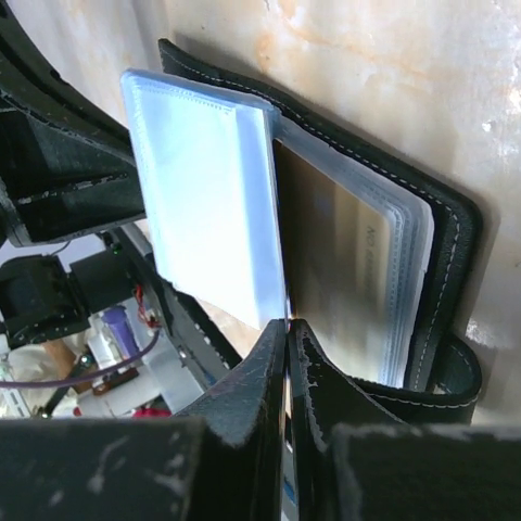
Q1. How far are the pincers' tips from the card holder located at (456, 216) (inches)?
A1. Approximately 2.7 inches.

